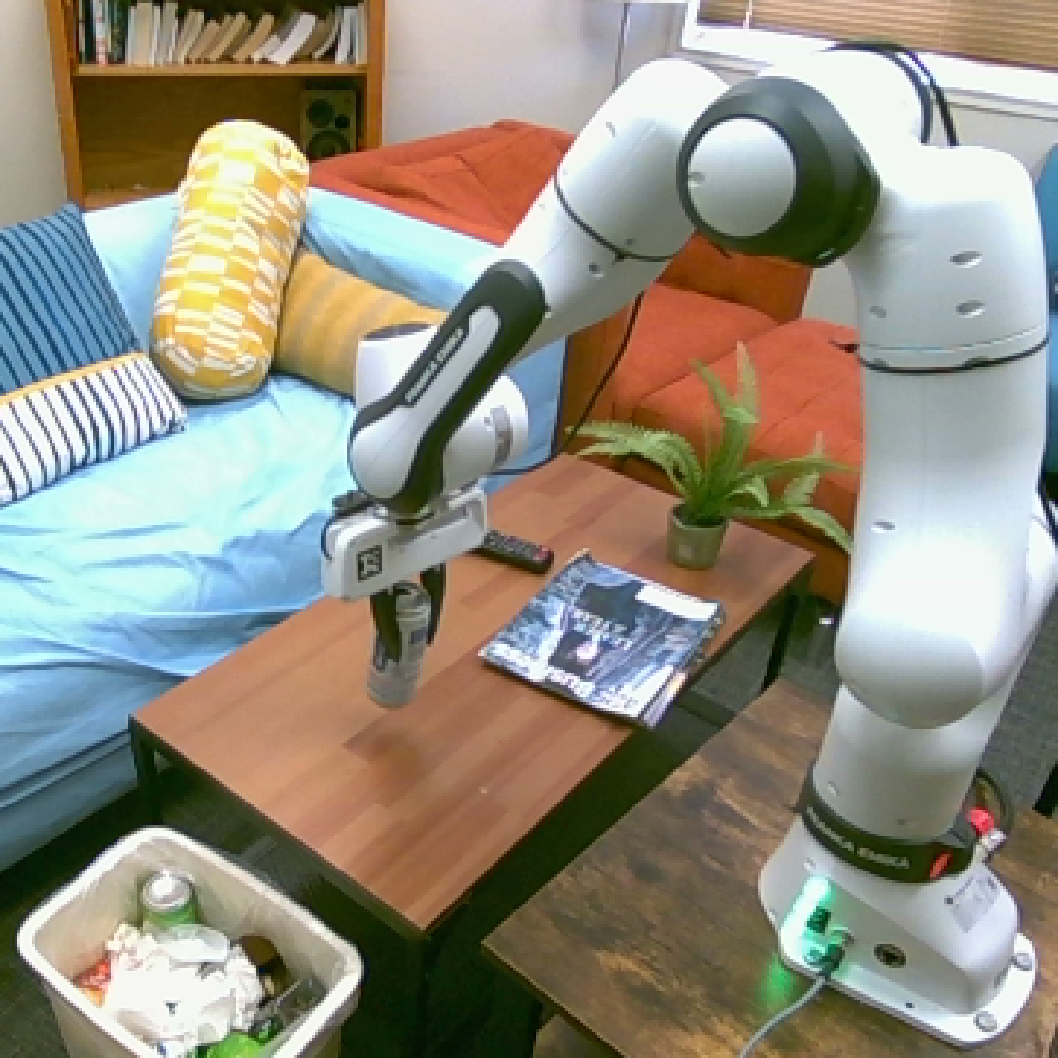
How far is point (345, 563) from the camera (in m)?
1.12
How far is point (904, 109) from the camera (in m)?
0.72
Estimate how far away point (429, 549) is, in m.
1.19
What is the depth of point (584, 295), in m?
0.86
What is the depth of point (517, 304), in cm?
86.2
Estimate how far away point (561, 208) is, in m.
0.84
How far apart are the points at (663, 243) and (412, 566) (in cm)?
44.8
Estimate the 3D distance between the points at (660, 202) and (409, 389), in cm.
24.3
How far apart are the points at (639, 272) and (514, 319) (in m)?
0.10
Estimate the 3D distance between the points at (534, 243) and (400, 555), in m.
0.39
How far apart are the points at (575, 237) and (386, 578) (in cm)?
42.4
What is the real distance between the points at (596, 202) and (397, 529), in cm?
41.4
